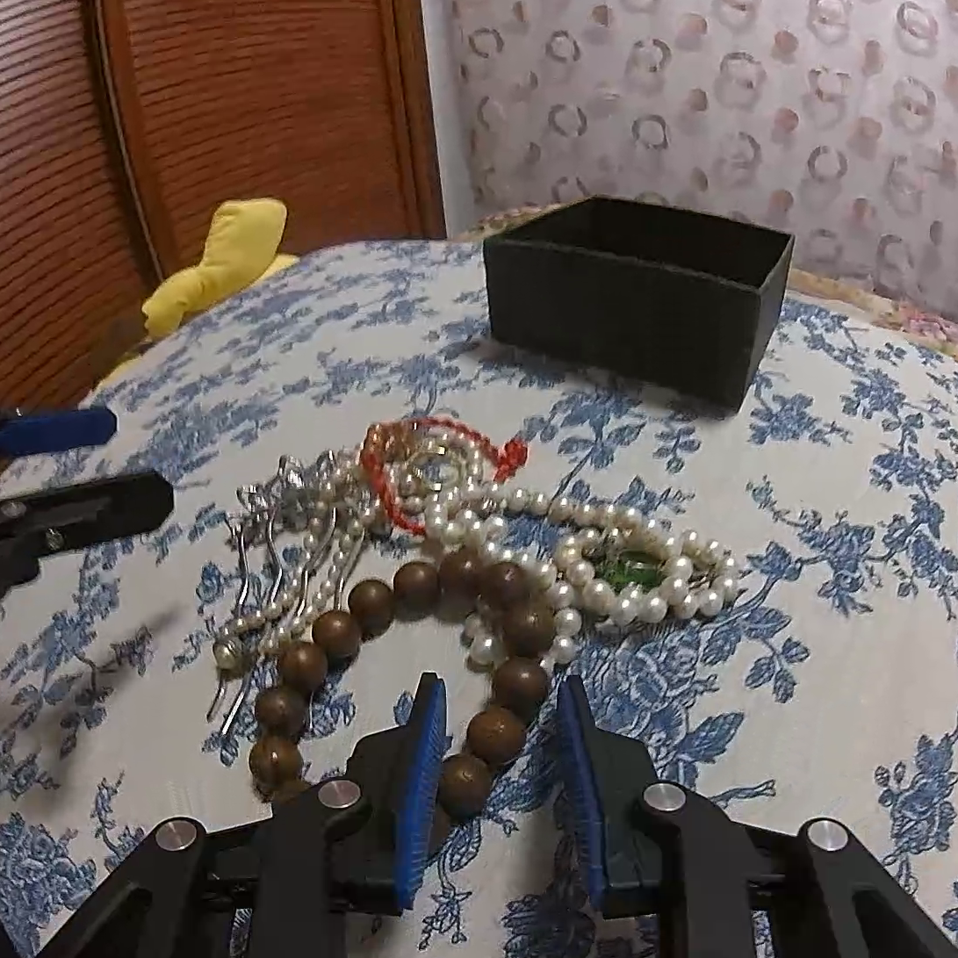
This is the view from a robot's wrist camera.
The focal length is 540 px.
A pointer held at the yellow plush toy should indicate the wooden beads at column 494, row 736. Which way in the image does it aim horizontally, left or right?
right
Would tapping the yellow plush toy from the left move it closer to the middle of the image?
yes
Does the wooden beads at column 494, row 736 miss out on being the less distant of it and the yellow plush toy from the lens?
no
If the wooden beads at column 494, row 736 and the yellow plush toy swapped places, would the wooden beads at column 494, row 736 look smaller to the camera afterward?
yes
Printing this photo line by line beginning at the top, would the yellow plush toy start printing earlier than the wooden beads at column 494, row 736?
yes
